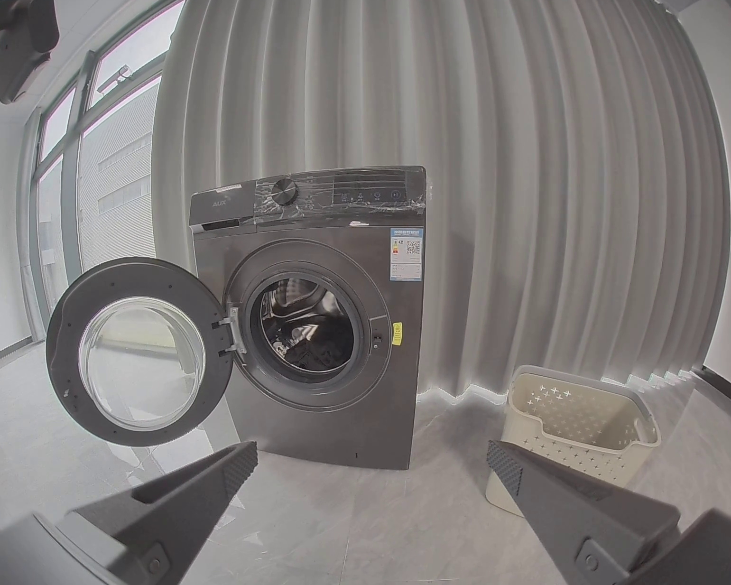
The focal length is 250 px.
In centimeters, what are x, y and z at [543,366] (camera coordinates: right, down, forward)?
(80.2, 31.7, 92.4)

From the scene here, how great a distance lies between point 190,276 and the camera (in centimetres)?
50.9

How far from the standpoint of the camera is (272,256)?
1.824ft

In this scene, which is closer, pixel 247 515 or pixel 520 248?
pixel 247 515

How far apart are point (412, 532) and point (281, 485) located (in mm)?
409

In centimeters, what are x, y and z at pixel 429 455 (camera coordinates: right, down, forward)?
(21.6, 54.5, 70.9)

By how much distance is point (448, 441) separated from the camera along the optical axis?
764 millimetres

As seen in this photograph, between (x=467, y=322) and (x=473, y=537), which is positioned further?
(x=467, y=322)

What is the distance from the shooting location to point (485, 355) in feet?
3.35

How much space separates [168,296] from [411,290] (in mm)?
539

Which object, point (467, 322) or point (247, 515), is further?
point (467, 322)

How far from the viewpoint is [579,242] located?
0.83 meters

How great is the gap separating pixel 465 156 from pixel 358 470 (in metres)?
1.15

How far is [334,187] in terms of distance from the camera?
0.50 meters

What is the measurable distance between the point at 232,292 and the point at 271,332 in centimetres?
17.0

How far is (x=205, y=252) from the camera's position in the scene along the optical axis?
1.896 feet

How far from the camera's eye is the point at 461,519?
1.527 feet

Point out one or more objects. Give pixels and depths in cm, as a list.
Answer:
- basket (581, 416): 51.1 cm
